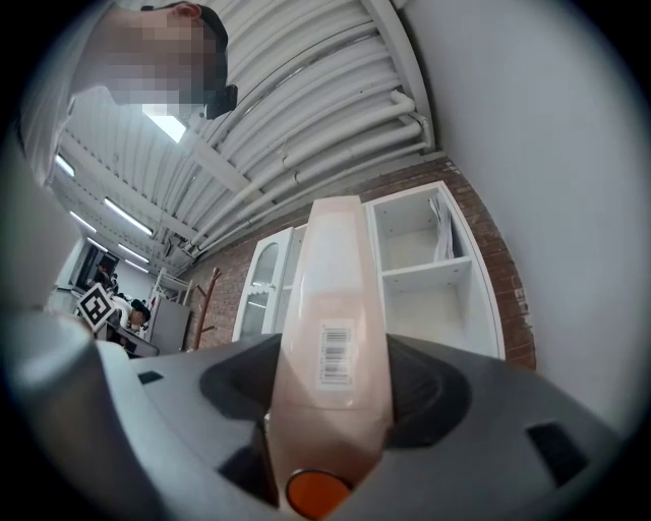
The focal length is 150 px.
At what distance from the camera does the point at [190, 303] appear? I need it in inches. It's about 81.1 inches away.
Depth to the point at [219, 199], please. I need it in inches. Somewhere near 72.7 inches.
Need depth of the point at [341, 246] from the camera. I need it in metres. 0.119 metres or so.
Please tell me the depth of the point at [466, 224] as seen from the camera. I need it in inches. Estimated at 14.1 inches.
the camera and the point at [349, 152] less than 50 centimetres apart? No.
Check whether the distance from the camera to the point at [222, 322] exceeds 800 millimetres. Yes.
